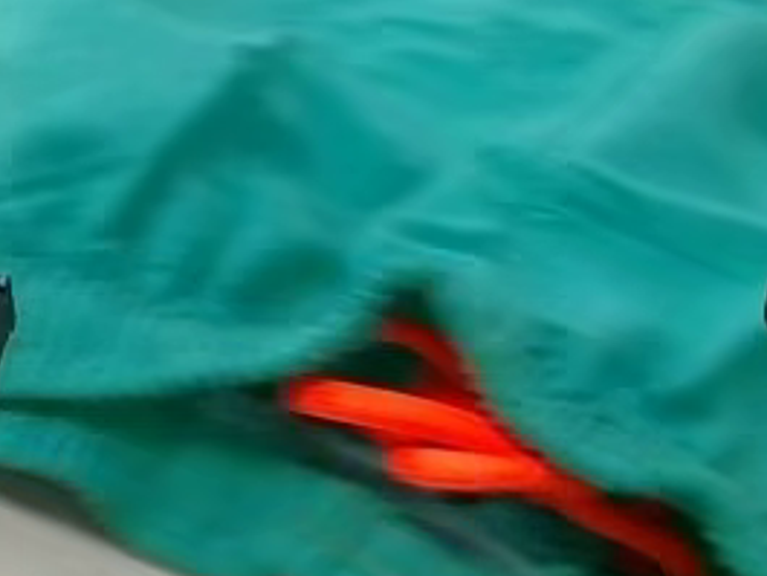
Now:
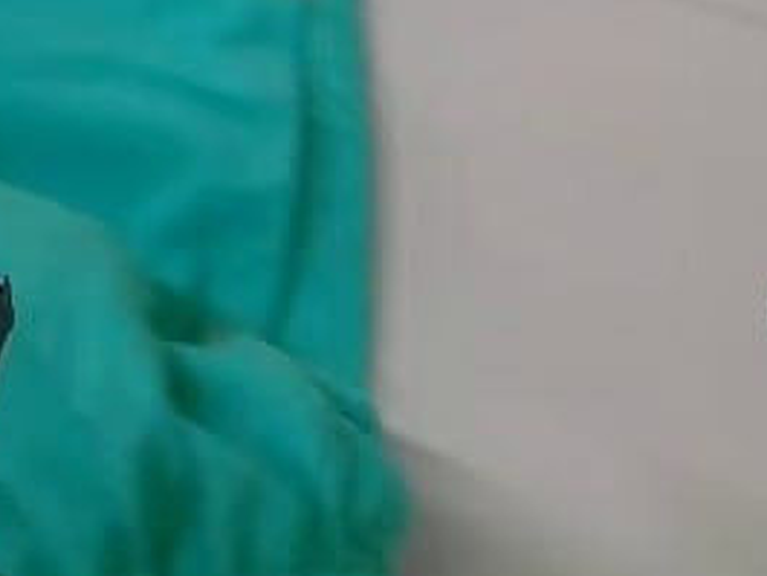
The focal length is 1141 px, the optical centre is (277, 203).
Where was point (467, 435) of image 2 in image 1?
out of view
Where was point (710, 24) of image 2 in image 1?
out of view
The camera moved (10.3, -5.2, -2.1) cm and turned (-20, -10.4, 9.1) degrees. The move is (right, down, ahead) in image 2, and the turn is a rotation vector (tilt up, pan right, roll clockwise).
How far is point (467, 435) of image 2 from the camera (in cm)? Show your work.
Same point in image 1: out of view, so can't triangulate
Estimated depth ~ 19.1 cm
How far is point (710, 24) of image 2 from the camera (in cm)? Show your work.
Same point in image 1: out of view, so can't triangulate
Estimated depth ~ 25.7 cm
